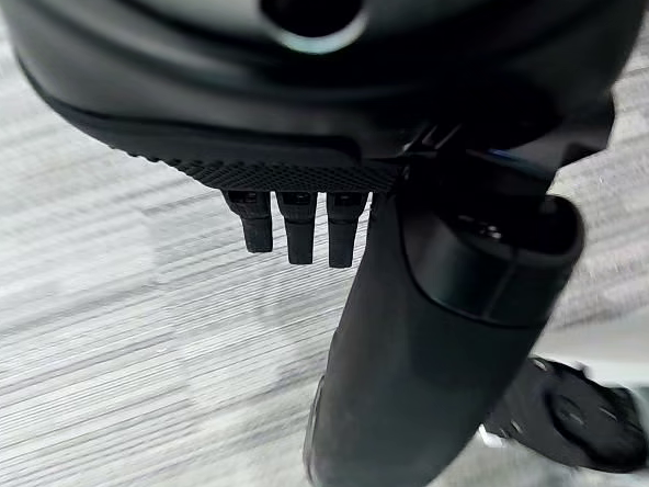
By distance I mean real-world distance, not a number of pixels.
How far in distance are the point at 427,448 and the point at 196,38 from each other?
9.4 centimetres

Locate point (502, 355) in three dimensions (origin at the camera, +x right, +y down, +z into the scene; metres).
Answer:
(0.033, 0.021, 0.061)

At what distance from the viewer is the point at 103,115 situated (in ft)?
0.18

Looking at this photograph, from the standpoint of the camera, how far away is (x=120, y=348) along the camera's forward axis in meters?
0.43

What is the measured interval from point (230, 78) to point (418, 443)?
0.283 feet

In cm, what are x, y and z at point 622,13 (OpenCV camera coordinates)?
(3.8, -2.9, 4.1)

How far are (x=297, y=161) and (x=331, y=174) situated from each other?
0.01 meters

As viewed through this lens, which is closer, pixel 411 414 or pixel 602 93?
pixel 602 93

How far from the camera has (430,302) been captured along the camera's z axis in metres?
0.06

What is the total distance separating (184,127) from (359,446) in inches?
3.40

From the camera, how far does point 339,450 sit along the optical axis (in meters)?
0.09

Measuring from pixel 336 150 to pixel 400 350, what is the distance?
0.04 metres

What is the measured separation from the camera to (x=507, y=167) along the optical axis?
59 mm

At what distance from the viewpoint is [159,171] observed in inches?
18.67

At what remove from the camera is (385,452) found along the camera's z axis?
0.280 ft

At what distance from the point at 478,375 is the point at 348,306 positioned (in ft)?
0.11

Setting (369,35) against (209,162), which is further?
(209,162)

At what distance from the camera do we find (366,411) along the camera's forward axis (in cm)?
8.1

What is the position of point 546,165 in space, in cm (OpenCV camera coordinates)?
(3.8, -1.4, 5.7)

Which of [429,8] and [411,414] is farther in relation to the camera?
[411,414]

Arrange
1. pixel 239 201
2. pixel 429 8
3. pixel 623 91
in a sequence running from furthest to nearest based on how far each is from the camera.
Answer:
pixel 623 91
pixel 239 201
pixel 429 8

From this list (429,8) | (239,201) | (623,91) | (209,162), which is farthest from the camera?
(623,91)

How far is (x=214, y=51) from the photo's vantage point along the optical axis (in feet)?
0.15
